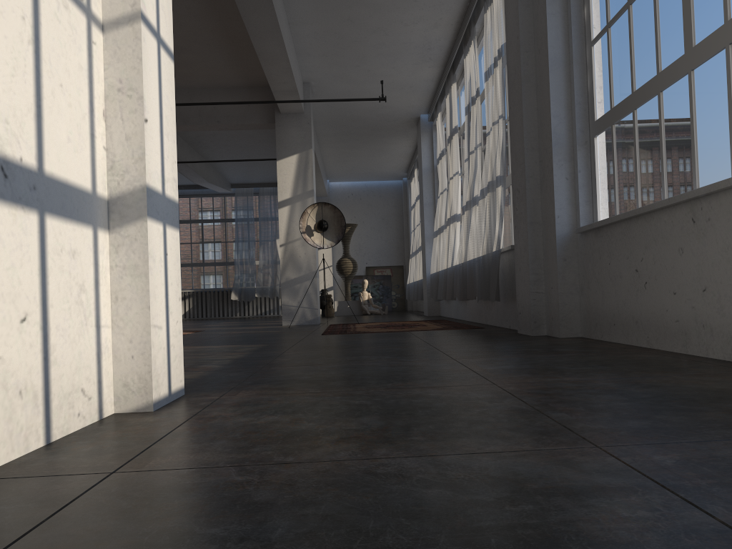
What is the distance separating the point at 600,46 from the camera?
188 inches

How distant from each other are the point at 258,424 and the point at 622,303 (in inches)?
121

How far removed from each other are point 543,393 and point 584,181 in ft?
10.3

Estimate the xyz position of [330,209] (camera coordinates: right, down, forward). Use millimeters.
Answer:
(-978, -1230, 9915)

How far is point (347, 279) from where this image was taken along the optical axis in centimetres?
1613

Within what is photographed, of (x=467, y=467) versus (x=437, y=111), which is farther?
(x=437, y=111)

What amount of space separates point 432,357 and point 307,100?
6.58 m

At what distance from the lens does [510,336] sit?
18.0ft

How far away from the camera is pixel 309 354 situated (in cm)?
436

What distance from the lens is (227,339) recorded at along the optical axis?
6.83 m

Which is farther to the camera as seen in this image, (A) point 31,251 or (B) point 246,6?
(B) point 246,6

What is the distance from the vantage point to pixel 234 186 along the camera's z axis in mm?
18824

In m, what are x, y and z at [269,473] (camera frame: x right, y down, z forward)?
(-0.26, 0.40, 1.35)

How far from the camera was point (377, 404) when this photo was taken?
2.19m

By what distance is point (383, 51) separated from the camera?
363 inches

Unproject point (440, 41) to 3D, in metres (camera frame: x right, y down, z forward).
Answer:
(0.67, -3.48, 8.94)

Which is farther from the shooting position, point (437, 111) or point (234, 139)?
point (234, 139)

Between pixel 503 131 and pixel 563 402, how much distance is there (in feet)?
16.1

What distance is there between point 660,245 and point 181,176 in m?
15.8

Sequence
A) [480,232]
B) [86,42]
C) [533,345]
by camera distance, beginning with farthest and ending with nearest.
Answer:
[480,232] > [533,345] > [86,42]

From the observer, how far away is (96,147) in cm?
215

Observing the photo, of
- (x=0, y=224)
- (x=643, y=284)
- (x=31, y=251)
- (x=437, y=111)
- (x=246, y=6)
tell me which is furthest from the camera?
(x=437, y=111)

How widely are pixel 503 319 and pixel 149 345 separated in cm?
524
